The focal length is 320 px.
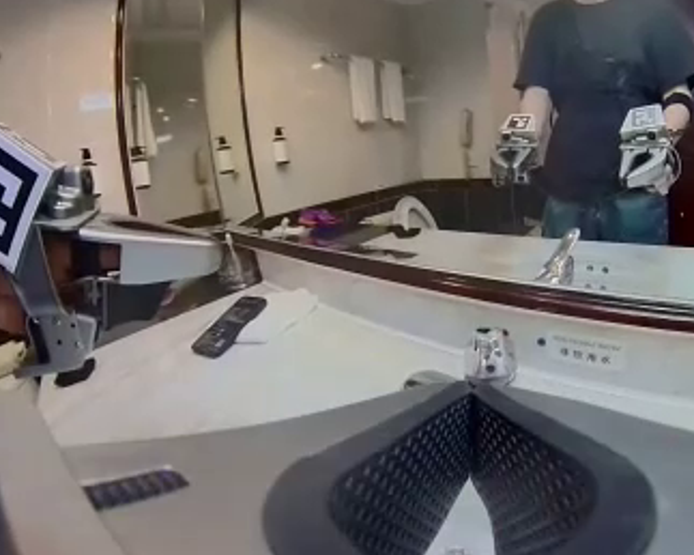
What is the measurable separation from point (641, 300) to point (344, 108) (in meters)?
1.721

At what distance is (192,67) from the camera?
1.267 metres

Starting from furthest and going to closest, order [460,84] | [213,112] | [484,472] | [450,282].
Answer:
[460,84]
[213,112]
[450,282]
[484,472]

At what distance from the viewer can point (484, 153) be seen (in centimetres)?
172.7

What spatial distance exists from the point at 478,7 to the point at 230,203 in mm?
1734

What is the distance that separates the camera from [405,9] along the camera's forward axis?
1.676m

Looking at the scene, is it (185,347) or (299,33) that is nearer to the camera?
(185,347)

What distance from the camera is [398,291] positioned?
21.30 inches

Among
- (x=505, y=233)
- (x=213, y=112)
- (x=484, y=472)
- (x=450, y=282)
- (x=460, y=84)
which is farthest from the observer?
(x=505, y=233)

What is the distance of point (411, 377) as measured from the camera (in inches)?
18.14

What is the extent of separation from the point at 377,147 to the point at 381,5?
35.78 inches

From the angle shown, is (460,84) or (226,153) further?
(460,84)

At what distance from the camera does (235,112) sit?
4.553 ft

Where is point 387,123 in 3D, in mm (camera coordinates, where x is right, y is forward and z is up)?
(201, 1821, 911)

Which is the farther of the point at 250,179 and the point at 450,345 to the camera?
the point at 250,179

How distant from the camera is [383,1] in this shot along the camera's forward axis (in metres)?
1.588

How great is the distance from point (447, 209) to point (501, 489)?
6.959 ft

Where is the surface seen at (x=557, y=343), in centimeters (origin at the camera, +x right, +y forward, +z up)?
(24.9, 34.4, -9.2)

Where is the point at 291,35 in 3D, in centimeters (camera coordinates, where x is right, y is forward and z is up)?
(-35.9, 140.4, 114.4)

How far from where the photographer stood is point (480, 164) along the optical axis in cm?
177.7

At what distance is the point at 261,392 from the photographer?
520 mm

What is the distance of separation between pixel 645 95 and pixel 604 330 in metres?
0.695

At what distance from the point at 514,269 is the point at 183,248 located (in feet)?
2.381
